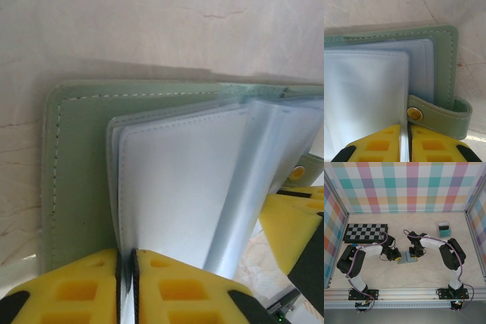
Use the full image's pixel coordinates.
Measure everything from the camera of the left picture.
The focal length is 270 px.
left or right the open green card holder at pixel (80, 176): left
